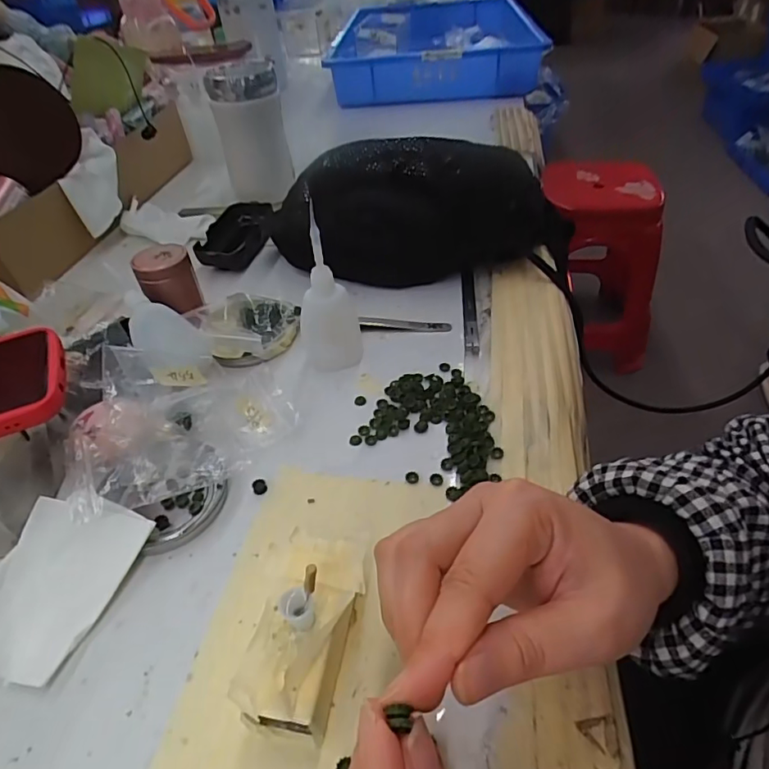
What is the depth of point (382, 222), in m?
0.430
